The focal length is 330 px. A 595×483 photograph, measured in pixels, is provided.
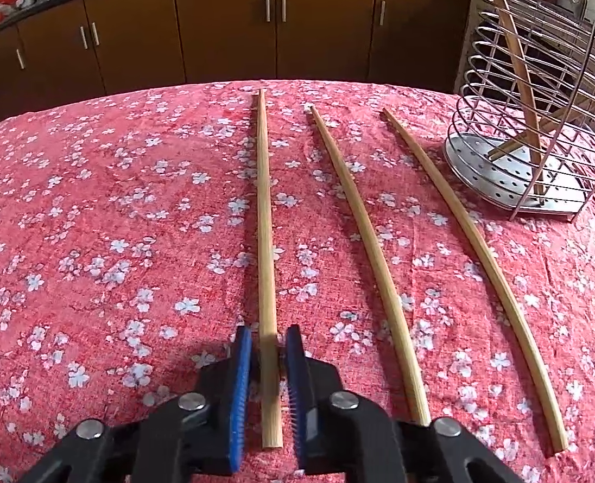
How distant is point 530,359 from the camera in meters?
0.118

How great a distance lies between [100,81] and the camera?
3.692 feet

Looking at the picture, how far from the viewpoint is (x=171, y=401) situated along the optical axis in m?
0.073

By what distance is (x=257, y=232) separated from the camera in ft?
0.531

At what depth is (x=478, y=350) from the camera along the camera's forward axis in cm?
12.6

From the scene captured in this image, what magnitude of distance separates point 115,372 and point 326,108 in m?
0.233

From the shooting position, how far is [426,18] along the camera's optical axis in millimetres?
1039

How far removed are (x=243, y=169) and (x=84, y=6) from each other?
133.5cm

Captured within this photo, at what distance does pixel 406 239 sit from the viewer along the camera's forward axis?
0.165 meters

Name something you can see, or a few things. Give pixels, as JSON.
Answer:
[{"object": "wire utensil holder", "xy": [536, 117]}]

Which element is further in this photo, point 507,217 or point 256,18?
point 256,18

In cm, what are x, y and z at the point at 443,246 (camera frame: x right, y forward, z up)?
(7.7, 16.4, -0.2)

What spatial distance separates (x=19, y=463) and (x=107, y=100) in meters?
0.309

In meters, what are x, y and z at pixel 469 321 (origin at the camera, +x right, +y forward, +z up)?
(0.078, 0.134, -0.035)

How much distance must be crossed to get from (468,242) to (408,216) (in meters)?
0.037

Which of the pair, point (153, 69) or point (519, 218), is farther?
point (153, 69)

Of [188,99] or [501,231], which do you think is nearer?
[501,231]

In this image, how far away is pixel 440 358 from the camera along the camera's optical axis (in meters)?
0.123
